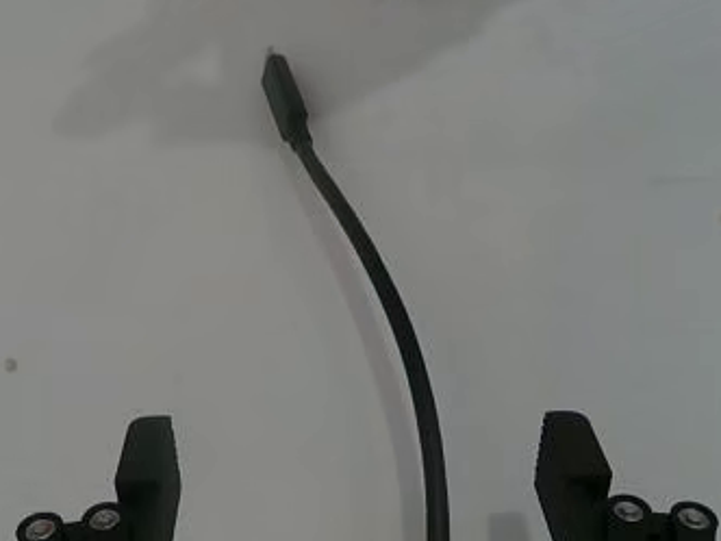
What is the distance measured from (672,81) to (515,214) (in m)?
0.056

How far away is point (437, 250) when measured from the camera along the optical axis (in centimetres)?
23.4

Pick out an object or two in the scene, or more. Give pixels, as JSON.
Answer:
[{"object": "data cable", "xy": [394, 320]}]

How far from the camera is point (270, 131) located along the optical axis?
0.274 m

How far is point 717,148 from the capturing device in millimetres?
226

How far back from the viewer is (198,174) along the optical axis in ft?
0.920

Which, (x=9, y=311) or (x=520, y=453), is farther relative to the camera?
(x=9, y=311)

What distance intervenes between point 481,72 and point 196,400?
0.127m

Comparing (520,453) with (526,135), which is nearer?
(520,453)

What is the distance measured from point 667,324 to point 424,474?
6.9cm

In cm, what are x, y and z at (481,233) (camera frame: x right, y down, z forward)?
(3.2, -1.0, 23.3)

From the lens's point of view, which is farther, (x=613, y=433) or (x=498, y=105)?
(x=498, y=105)

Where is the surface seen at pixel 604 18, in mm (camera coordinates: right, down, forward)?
(70, -72, 256)

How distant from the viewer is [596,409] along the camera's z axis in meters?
0.201

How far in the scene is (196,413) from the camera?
0.242m

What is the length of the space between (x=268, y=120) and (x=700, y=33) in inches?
5.07

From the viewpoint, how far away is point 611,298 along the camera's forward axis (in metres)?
0.214

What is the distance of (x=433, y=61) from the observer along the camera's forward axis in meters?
0.267
